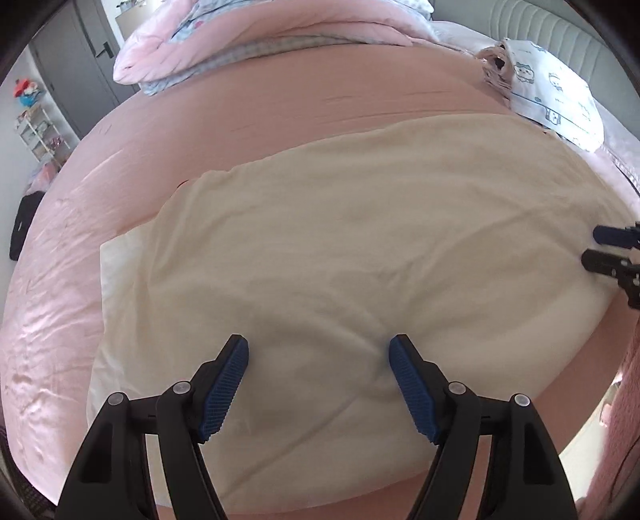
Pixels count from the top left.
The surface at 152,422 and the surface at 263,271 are 10.1 centimeters apart.
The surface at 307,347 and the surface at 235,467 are 7.6 centimeters apart.
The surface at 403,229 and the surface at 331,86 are 26.8 centimeters apart.
